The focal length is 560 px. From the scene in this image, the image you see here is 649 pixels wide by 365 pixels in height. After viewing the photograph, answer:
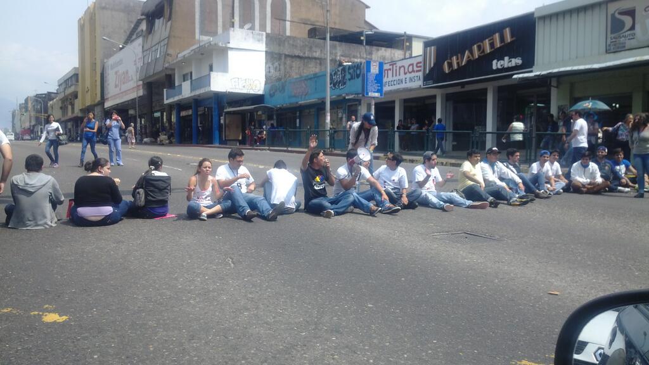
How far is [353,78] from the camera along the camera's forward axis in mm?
31359

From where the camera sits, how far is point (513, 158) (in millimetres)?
11984

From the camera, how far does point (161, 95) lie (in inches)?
2285

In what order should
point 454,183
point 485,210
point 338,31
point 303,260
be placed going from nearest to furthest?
point 303,260 < point 485,210 < point 454,183 < point 338,31

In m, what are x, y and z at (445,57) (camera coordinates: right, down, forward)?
(5.54, -5.68, 25.77)

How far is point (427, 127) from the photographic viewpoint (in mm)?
28062

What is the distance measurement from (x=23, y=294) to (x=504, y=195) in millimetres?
8689

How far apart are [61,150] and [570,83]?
22.8m

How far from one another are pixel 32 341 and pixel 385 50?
43.4m

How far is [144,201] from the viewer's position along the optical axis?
8.48 m

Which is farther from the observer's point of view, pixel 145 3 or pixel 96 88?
pixel 96 88

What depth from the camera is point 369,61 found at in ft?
96.2

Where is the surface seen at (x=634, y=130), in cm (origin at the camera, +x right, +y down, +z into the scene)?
(662, -112, 1204)

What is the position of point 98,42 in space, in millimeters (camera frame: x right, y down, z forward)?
(-28721, -17764, 71750)

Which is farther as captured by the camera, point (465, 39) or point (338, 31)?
point (338, 31)

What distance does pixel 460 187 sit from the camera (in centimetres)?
1104

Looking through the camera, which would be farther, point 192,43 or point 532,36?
point 192,43

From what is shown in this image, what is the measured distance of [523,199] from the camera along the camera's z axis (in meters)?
11.0

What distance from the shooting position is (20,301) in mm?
4770

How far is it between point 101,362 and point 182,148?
106 feet

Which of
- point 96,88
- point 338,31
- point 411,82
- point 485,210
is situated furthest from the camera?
point 96,88

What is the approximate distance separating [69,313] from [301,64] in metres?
41.7

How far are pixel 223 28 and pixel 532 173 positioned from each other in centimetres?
4326
